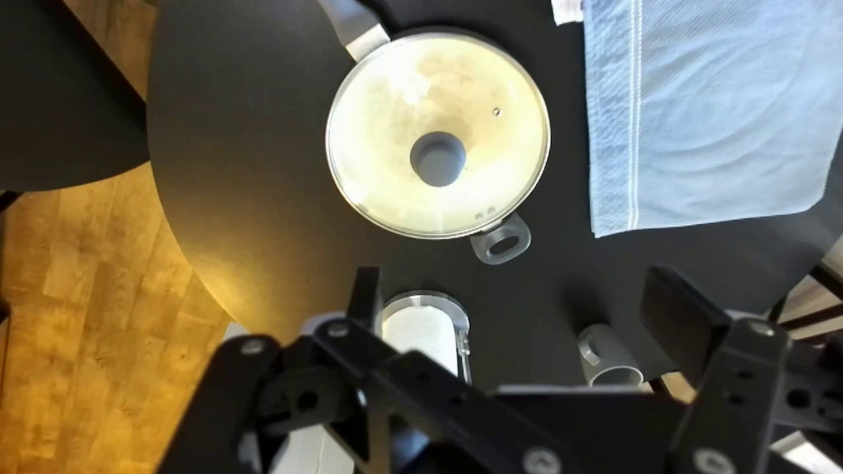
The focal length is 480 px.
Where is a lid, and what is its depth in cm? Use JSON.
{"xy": [381, 164], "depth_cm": 65.0}
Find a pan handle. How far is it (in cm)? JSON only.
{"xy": [349, 22], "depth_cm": 53.0}
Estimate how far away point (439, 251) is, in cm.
76.3
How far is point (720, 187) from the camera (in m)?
0.70
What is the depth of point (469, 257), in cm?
77.2
